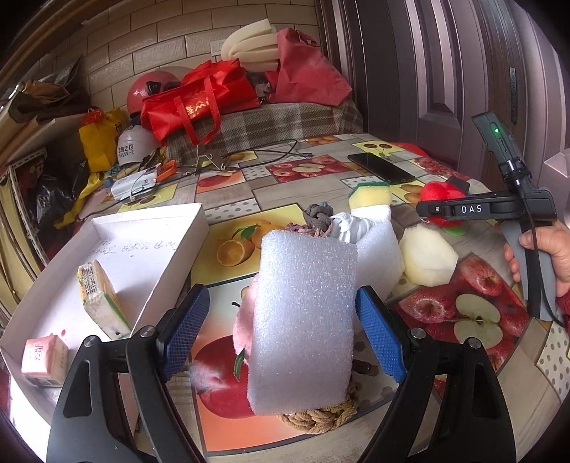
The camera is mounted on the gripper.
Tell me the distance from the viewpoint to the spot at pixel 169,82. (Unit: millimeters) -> About 632 millimeters.
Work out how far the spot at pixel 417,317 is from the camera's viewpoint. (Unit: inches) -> Maybe 5.9 inches.
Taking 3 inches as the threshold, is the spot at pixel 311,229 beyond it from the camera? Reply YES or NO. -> YES
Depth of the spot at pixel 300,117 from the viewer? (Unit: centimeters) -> I'd say 70.2 centimeters.
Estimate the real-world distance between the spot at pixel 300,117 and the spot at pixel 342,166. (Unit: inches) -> About 14.8 inches.
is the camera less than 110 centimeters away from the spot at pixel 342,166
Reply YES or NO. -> YES
